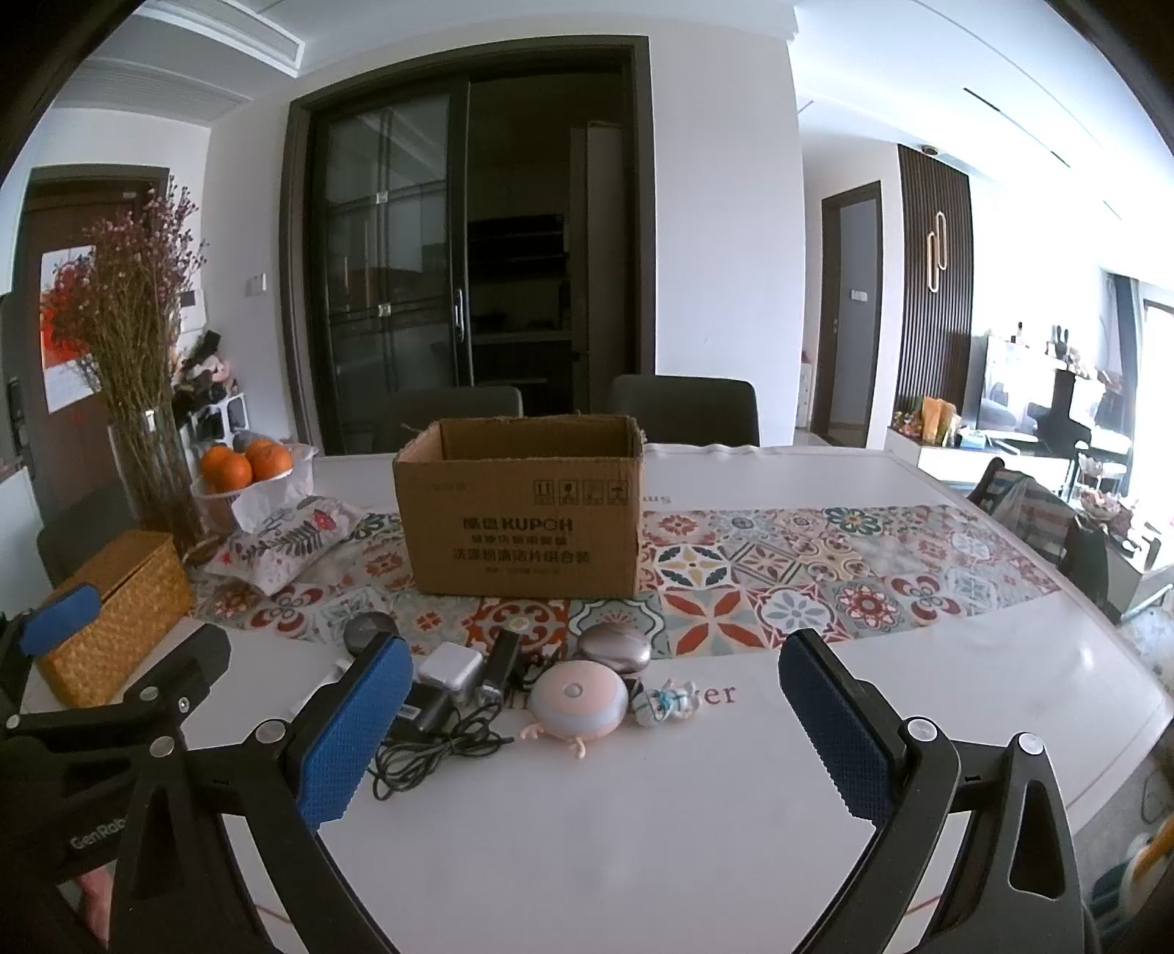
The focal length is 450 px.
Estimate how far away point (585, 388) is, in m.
1.894
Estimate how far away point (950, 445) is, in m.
2.112
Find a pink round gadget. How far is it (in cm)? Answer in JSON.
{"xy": [577, 700], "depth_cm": 29.2}
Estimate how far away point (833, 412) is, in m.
3.548
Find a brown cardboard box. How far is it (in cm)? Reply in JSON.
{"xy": [507, 505], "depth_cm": 40.0}
